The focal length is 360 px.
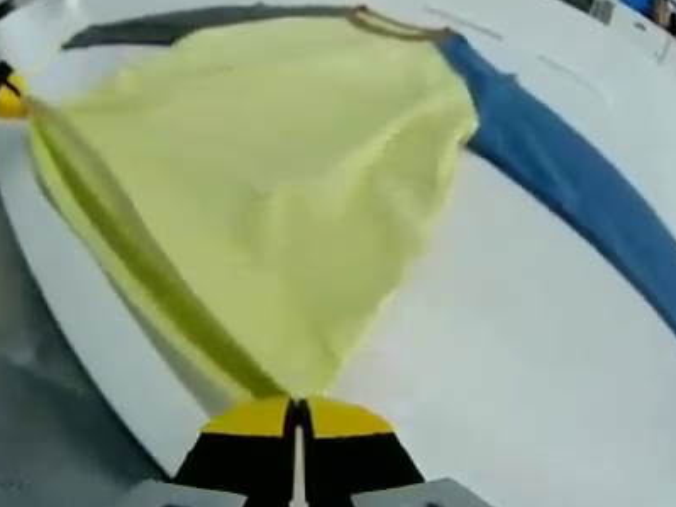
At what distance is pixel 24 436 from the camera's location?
124mm

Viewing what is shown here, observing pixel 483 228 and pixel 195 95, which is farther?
pixel 195 95

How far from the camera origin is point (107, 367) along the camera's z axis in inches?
5.89

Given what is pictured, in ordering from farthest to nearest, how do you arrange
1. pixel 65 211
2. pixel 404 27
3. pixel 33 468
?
1. pixel 404 27
2. pixel 65 211
3. pixel 33 468

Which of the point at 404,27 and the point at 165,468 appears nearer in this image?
the point at 165,468

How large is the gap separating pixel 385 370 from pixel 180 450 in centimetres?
10.1

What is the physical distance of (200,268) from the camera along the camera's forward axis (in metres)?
0.17

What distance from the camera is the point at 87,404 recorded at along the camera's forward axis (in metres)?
0.15

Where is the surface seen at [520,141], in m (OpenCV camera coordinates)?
(0.153, -0.089, 0.259)

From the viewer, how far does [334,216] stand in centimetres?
20.1

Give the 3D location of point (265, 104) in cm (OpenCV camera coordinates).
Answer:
(-5.7, -12.0, 26.7)

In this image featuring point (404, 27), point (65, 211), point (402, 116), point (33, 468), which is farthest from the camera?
point (404, 27)

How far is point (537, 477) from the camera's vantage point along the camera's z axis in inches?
5.14

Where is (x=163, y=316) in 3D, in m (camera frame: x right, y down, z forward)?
(-0.088, 0.033, 0.166)

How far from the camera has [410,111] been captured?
0.26 m

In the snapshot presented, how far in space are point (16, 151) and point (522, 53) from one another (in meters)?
0.61

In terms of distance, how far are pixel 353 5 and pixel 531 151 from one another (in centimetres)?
34.2

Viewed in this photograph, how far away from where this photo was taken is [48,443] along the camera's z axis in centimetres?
12.7

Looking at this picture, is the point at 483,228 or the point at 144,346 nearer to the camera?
the point at 144,346

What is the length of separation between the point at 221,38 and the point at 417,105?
234 millimetres

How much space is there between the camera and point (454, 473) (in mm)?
134

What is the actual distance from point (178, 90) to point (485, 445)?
1.130ft

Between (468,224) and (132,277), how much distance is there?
199 millimetres
